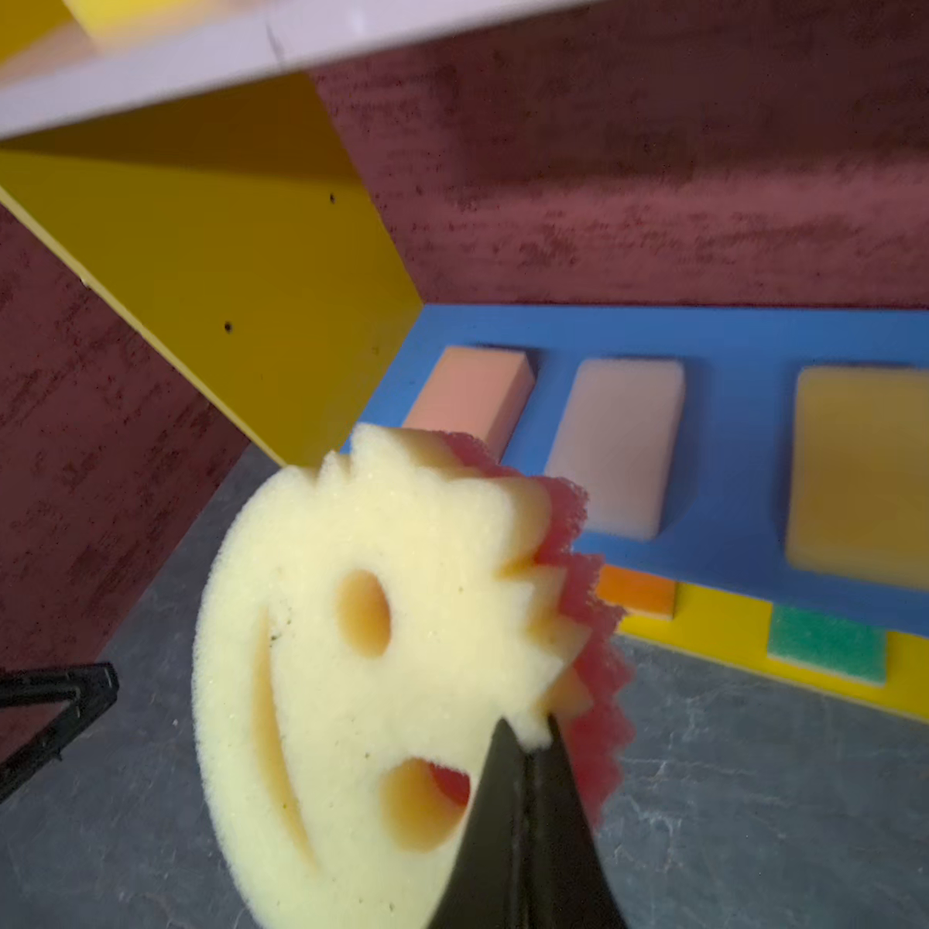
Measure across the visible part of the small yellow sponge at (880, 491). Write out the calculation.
Real span ≈ 11.3 cm
Edge pixels: (874, 581), (889, 367)
Apparent span = √((889 − 874)² + (581 − 367)²) = 215 px
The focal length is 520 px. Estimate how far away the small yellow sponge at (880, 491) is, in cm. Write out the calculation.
Depth = focal length × real span ÷ apparent span = 520 × 11.3 ÷ 215 = 27.3 cm
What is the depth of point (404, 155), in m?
0.535
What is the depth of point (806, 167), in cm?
40.1
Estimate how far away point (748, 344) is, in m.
0.362
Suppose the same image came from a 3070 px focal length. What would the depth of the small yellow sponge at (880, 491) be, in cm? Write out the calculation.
Depth = focal length × real span ÷ apparent span = 3070 × 11.3 ÷ 215 = 161.4 cm
